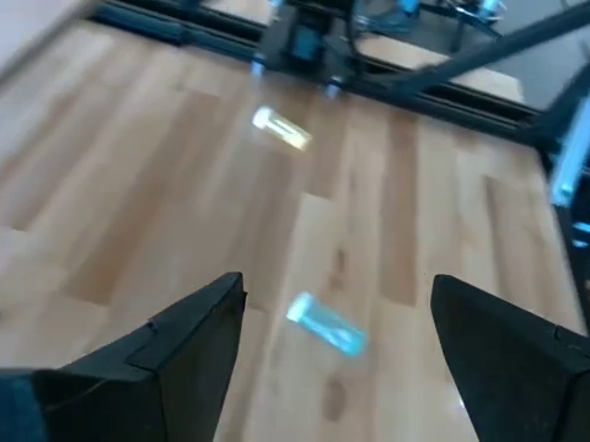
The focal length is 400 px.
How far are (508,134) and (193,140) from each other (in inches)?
16.89

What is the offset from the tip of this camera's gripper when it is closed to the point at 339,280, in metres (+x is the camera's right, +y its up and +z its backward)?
(0.028, -0.036, -0.264)

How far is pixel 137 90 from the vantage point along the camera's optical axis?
476 mm

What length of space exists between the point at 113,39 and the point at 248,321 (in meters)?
0.420

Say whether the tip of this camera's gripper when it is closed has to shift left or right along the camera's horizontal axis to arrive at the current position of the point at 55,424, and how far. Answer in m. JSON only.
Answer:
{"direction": "left", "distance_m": 0.036}

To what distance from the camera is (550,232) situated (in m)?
0.464

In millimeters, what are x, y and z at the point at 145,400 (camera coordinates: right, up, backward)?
(-20, -24, -53)

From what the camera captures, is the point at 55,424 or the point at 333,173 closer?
the point at 55,424

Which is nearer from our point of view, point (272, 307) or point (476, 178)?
point (272, 307)

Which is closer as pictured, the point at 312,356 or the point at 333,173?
the point at 312,356

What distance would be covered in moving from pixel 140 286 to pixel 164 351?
11.59 inches

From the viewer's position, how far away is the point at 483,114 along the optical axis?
22.30 inches

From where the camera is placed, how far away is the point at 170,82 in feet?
1.619

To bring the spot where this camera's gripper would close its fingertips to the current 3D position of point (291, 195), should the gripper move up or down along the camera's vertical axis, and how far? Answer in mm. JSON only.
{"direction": "up", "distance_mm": 47}

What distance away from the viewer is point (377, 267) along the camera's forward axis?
0.391m

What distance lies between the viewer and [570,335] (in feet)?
0.231

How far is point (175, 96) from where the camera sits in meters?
0.480

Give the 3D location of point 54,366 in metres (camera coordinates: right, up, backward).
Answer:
(-0.172, -0.105, -0.289)

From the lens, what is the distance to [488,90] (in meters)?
0.612

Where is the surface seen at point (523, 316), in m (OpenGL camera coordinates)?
(0.047, -0.019, -0.079)

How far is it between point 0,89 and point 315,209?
0.363m

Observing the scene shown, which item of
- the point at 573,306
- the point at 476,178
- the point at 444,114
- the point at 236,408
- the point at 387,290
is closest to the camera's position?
the point at 236,408

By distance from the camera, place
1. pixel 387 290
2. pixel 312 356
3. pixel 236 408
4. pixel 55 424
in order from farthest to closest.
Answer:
pixel 387 290, pixel 312 356, pixel 236 408, pixel 55 424

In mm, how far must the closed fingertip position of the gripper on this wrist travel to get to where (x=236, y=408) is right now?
227

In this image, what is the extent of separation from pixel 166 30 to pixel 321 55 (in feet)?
0.685

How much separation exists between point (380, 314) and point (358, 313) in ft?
0.070

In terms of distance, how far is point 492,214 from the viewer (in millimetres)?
464
